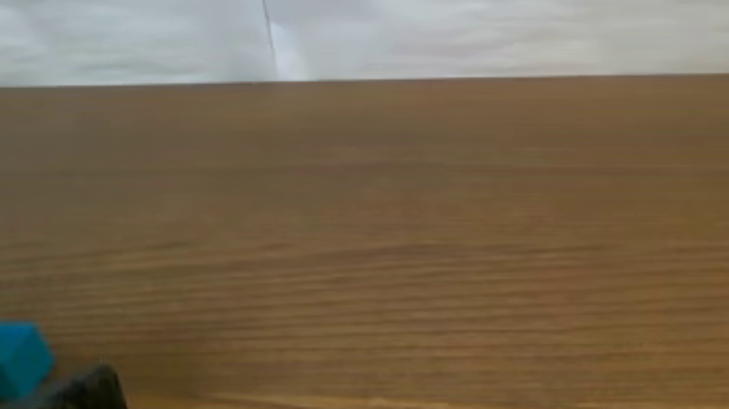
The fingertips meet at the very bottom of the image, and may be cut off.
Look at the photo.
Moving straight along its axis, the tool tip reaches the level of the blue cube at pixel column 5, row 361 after 16.5 cm.
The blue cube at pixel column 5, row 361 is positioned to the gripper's left.
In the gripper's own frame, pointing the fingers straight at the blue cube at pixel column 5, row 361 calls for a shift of 21.5 cm left and 14.8 cm down.
